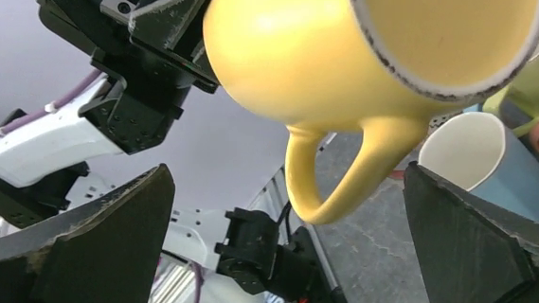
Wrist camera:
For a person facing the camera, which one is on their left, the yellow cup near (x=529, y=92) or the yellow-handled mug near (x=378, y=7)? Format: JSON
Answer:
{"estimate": "the yellow cup"}
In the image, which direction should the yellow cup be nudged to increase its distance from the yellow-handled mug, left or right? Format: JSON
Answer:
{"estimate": "right"}
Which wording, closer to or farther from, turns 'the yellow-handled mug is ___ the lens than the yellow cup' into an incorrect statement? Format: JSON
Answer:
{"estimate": "farther from"}
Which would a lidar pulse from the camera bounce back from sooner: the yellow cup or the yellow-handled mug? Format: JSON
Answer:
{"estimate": "the yellow-handled mug"}
